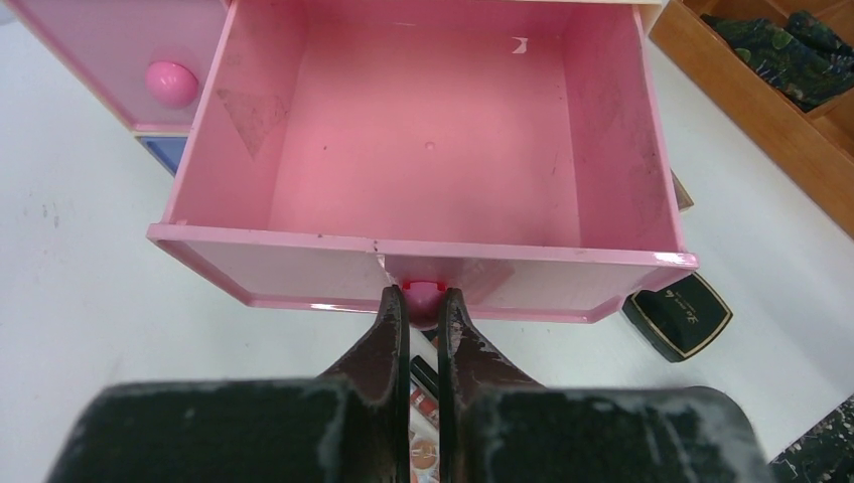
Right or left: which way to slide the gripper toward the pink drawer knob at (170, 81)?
left
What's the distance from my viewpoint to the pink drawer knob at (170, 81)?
174 mm
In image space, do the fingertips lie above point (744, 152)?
no
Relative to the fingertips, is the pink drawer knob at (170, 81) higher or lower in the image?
higher
